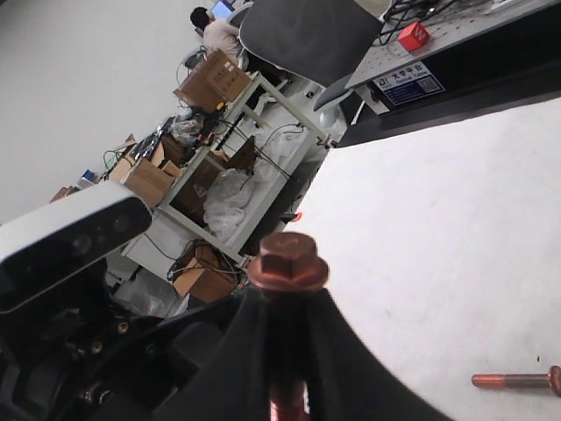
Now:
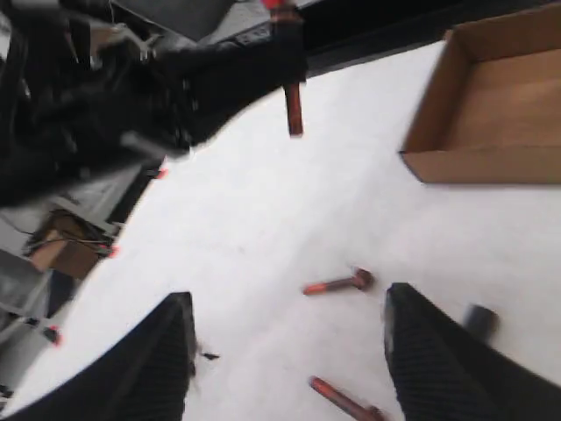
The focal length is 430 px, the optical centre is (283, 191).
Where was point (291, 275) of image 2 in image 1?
[451, 355]
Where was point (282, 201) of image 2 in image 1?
[436, 262]
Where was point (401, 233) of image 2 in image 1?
out of view
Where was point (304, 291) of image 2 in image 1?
[470, 379]
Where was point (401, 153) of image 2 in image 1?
out of view
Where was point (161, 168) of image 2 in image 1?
[296, 212]
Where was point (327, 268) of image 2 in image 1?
[501, 355]
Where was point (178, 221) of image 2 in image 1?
hidden
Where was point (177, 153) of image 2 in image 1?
moved
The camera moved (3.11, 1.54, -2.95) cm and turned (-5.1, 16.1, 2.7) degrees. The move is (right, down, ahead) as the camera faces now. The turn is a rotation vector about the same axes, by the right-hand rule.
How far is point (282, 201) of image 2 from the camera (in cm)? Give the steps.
Match in image 1: (436, 262)
Lens distortion: small
Corrected for the turn = (436, 262) rotated by (5.1, -16.1, -2.7) degrees = (310, 216)
Parallax in x = 310 − 282 = 28 px
Pixels from centre = 310 − 283 = 27 px
Depth = (focal length × move right − pixels from centre × move ahead) ÷ parallax = (430 × 3.11 − 27 × (-2.95)) ÷ 28 = (1337.3 − (-79.65)) ÷ 28 = 1416.95 ÷ 28 = 50.6 cm
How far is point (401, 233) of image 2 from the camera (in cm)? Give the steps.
Match in image 1: out of view, so can't triangulate
Depth by eye ≈ 38.2 cm
